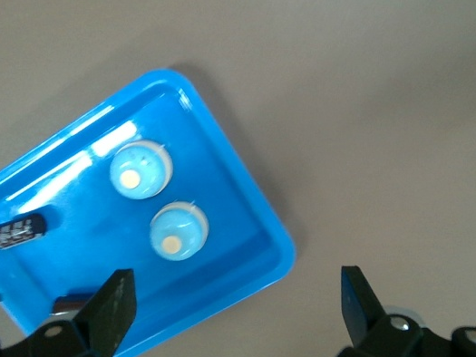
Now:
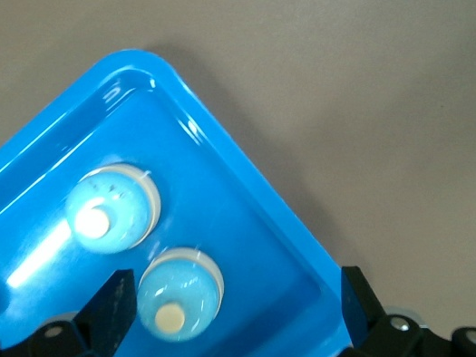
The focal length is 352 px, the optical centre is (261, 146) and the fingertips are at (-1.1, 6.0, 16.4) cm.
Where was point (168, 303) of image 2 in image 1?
[170, 236]
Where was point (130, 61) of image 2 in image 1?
[161, 77]
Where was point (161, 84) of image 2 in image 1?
[182, 96]
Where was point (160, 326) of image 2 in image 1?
[164, 249]
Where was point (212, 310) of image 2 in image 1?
[198, 244]
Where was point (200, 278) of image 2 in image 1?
[192, 223]
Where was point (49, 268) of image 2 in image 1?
[95, 203]
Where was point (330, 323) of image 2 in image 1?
[272, 263]
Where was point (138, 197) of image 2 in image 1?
[158, 165]
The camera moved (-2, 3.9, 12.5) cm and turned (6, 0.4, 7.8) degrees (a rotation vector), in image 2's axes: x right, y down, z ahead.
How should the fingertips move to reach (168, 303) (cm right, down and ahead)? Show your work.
Same point in image 1: (170, 236)
Lens distortion: small, but the shift is too small to rely on once the turn is undone
Depth: about 23.6 cm
Right of the camera: about -6.3 cm
Down from the camera: about 10.7 cm
Offset = (right, down, depth) - fingertips = (-6.3, 10.7, 23.6) - (-1.1, 6.0, 16.4) = (-5.2, 4.7, 7.2) cm
Would closing now pinch that exact spot? no
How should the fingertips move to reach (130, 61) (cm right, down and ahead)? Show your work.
Same point in image 1: (161, 77)
Lens distortion: small
With the camera's turn undone = (161, 77) rotated by (-6, -0.4, -7.8) degrees = (154, 129)
Disparity in y = 129 - 61 = 68 px
Pixels from centre = 129 - 146 = -17 px
Depth = (focal length * move down - pixels from centre * move ahead) / disparity = (352 * 3.9 - (-17) * 12.5) / 68 = (1372.8 - (-212.5)) / 68 = 1585.3 / 68 = 23.3 cm
Right of the camera = (x - centre x) * depth / focal length = (130 - 261) * 23.3 / 352 = -8.7 cm
Down from the camera = (y - centre y) * depth / focal length = (61 - 146) * 23.3 / 352 = -5.6 cm
Offset = (right, down, depth) - fingertips = (-8.7, -5.6, 23.3) - (-1.1, 6.0, 16.4) = (-7.6, -11.6, 6.9) cm
Would closing now pinch that exact spot? no
